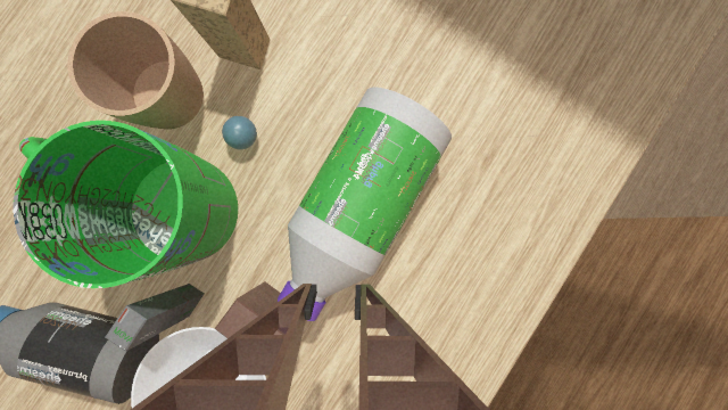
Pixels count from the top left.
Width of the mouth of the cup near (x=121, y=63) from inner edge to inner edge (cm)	6.0 centimeters
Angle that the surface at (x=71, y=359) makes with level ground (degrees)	11°
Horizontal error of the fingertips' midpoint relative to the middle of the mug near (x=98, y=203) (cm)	13.1 centimeters
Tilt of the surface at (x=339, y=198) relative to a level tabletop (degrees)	17°
